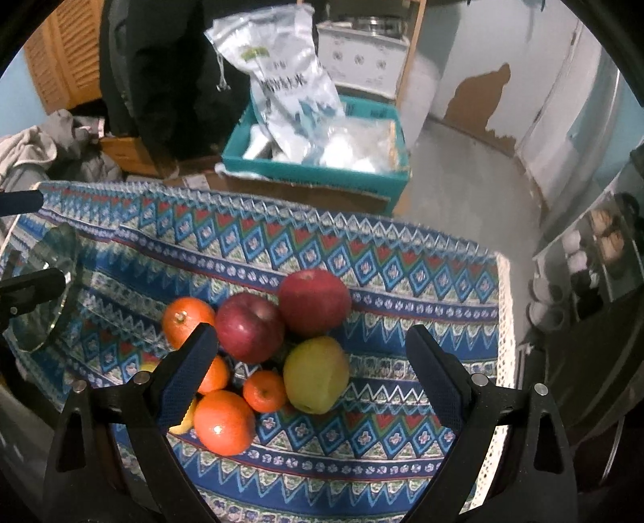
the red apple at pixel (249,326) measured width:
2.7 inches
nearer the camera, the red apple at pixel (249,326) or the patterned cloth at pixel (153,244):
the red apple
